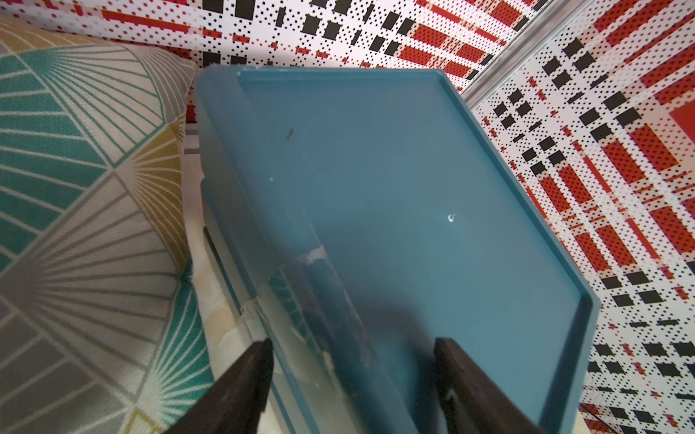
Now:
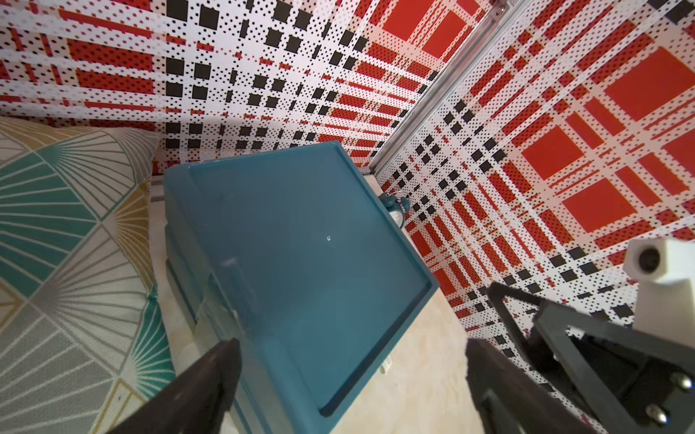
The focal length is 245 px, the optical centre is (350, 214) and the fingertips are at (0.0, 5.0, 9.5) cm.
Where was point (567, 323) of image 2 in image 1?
out of view
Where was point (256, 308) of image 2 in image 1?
[368, 355]
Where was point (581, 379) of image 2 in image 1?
out of view
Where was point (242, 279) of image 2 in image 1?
[339, 289]
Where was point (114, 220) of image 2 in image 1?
[132, 168]
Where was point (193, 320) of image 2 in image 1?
[236, 308]
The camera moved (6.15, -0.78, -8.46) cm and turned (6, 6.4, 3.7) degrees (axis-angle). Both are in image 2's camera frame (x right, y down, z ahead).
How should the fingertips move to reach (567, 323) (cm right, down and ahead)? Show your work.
Match in image 1: out of view, so can't triangulate
Depth ≈ 15.3 cm
Right of the camera ≈ 13.6 cm
Down from the camera ≈ 6.4 cm
From the fingertips = (right, down, depth) − fingertips = (13.6, 6.4, 15.3) − (0.0, 5.0, 9.5) = (13.6, 1.4, 5.8) cm
Would closing now pinch that exact spot? no
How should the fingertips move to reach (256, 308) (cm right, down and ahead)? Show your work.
Match in image 1: (368, 355)
Lens distortion: small
Without the rotation = (368, 355) rotated by (-6, -6.4, -3.7) degrees = (351, 390)
Shift in x = 351 − 256 = 95 px
Pixels from centre = 351 − 350 = 1 px
Depth = (focal length × move right − pixels from centre × move ahead) / shift = (245 × 6.15 − 1 × (-8.46)) / 95 = (1506.75 − (-8.46)) / 95 = 1515.21 / 95 = 15.9 cm
Right of the camera ≈ -6.2 cm
Down from the camera ≈ 5.8 cm
From the fingertips = (right, down, depth) − fingertips = (-6.2, 5.8, 15.9) − (0.0, 5.0, 9.5) = (-6.2, 0.8, 6.4) cm
Would closing now pinch that exact spot? no
